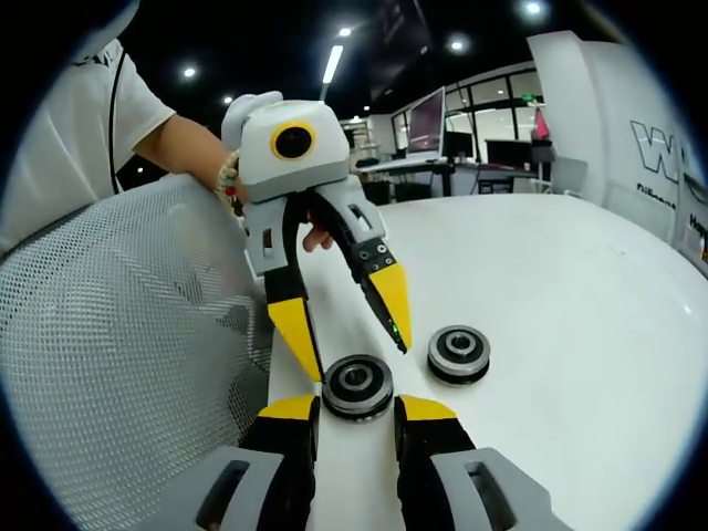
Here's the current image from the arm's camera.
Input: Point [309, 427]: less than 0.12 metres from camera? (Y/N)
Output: Y
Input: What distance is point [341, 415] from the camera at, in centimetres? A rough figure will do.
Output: 12
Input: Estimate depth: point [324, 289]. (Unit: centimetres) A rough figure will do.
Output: 26
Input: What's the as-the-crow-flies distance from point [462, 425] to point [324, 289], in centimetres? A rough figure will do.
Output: 20
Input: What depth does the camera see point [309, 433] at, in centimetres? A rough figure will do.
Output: 7
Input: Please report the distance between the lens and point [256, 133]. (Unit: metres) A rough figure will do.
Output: 0.11
